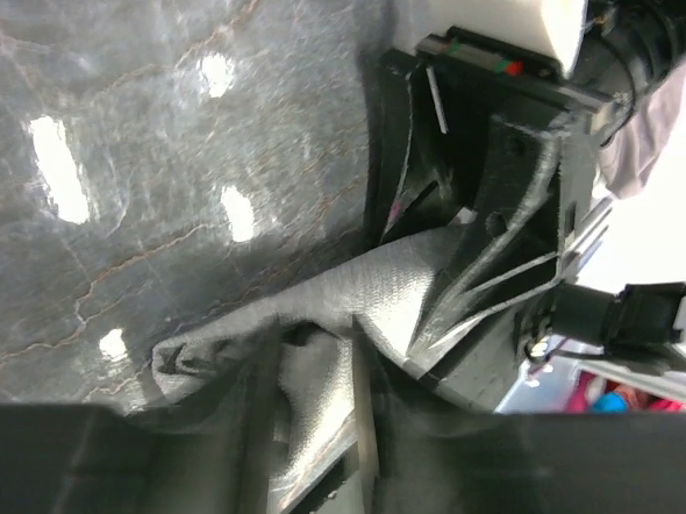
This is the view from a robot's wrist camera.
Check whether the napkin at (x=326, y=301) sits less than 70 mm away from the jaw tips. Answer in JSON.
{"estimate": true}
